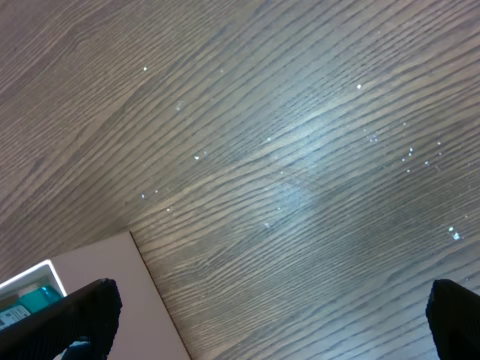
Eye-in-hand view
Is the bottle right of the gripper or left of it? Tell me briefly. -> My answer: left.
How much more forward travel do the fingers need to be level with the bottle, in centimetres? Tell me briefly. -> 20.4 centimeters forward.
